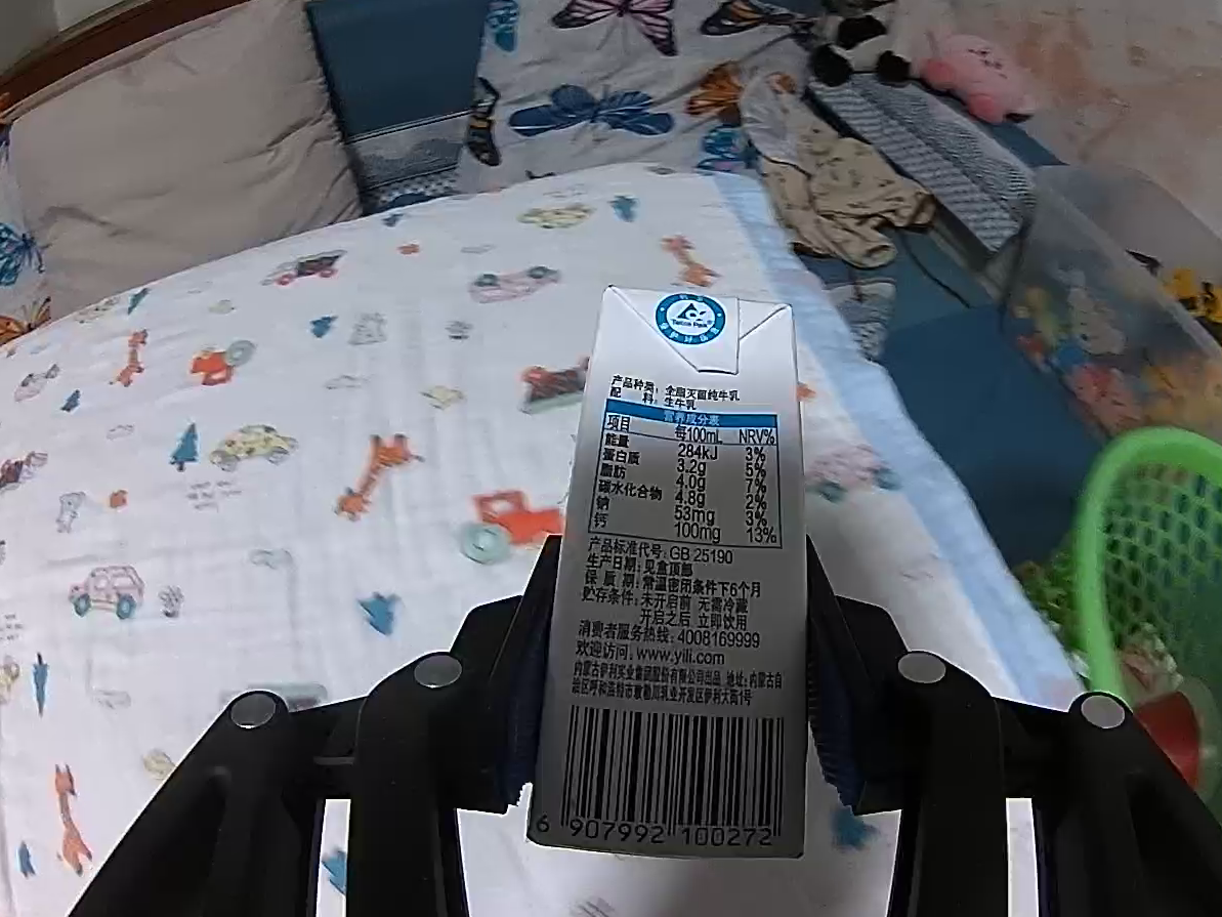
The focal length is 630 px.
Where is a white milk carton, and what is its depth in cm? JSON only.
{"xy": [671, 748], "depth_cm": 7.7}
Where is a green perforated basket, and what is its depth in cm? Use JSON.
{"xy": [1172, 531], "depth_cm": 33.9}
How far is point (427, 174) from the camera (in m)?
1.015
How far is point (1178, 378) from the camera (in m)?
0.551
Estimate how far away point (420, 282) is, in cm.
35.7
